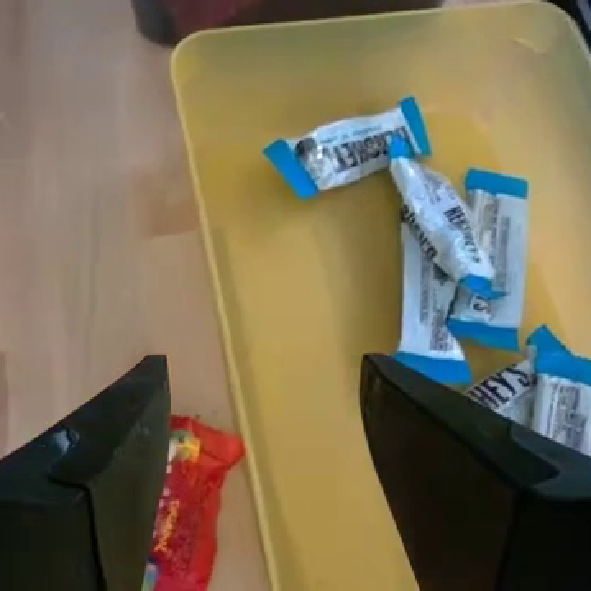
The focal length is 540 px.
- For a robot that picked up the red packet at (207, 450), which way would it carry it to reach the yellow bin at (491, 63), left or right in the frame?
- Right.
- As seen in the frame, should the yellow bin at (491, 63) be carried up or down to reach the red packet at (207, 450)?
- Down.
